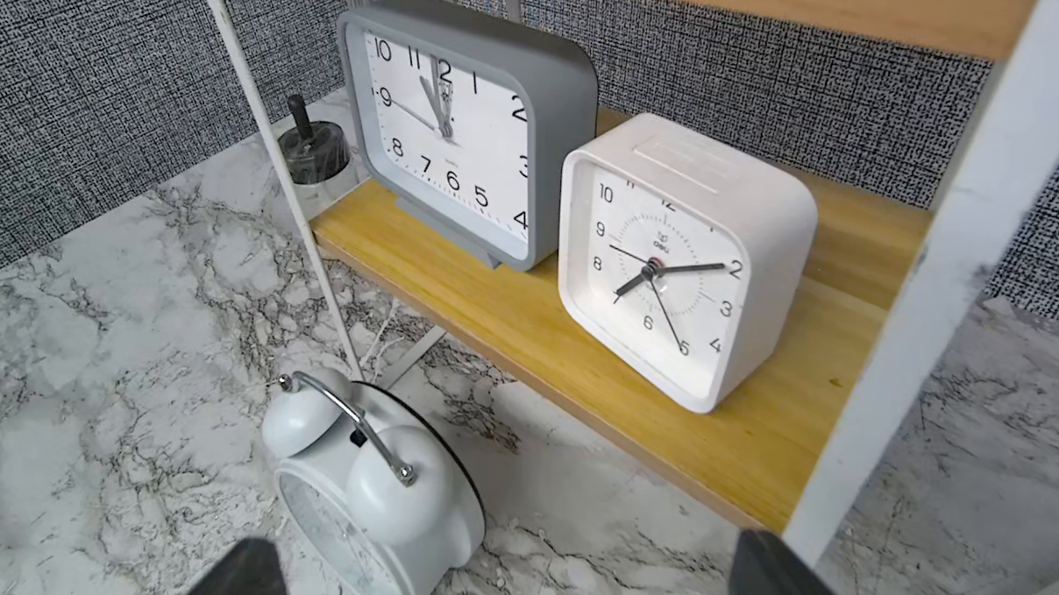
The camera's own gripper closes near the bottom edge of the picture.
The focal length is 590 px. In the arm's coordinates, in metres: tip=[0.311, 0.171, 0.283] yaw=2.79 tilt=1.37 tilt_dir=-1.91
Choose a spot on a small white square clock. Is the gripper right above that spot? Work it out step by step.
Small white square clock: at (677, 265)
Spot straight below the gripper: below the image
Offset right in the image ~ 0.058 m
Offset up in the image ~ 0.123 m
Image right, in the arm's axes = (cos(yaw), sin(yaw)) = (cos(2.79), sin(2.79)) = (-0.939, 0.344)
Image up, in the arm's axes = (-sin(yaw), cos(yaw)) = (-0.344, -0.939)
Move = offset right * image right + offset up * image up = 0.058 * (-0.939, 0.344) + 0.123 * (-0.344, -0.939) = (-0.097, -0.096) m
Goal = tip + move = (0.311, 0.171) + (-0.097, -0.096) = (0.214, 0.075) m
Length of the move = sqrt((-0.097)**2 + (-0.096)**2) = 0.136 m
Lined up (within 0.02 m)? 0.136 >= 0.02, so no
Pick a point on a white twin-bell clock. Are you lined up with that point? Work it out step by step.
White twin-bell clock: at (379, 502)
Spot straight below the gripper: below the image
Offset right in the image ~ -0.072 m
Offset up in the image ~ 0.097 m
Image right, in the arm's axes = (cos(yaw), sin(yaw)) = (cos(2.79), sin(2.79)) = (-0.939, 0.344)
Image up, in the arm's axes = (-sin(yaw), cos(yaw)) = (-0.344, -0.939)
Move = offset right * image right + offset up * image up = -0.072 * (-0.939, 0.344) + 0.097 * (-0.344, -0.939) = (0.034, -0.116) m
Goal = tip + move = (0.311, 0.171) + (0.034, -0.116) = (0.345, 0.055) m
Length of the move = sqrt(0.034**2 + (-0.116)**2) = 0.121 m
Lined up (within 0.02 m)? 0.121 >= 0.02, so no
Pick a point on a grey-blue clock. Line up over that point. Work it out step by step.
Grey-blue clock: at (460, 130)
Spot straight below the gripper: below the image
Offset right in the image ~ -0.028 m
Offset up in the image ~ 0.223 m
Image right, in the arm's axes = (cos(yaw), sin(yaw)) = (cos(2.79), sin(2.79)) = (-0.939, 0.344)
Image up, in the arm's axes = (-sin(yaw), cos(yaw)) = (-0.344, -0.939)
Move = offset right * image right + offset up * image up = -0.028 * (-0.939, 0.344) + 0.223 * (-0.344, -0.939) = (-0.050, -0.219) m
Goal = tip + move = (0.311, 0.171) + (-0.050, -0.219) = (0.261, -0.048) m
Length of the move = sqrt((-0.050)**2 + (-0.219)**2) = 0.225 m
Already lined up (within 0.02 m)? 0.225 >= 0.02, so no
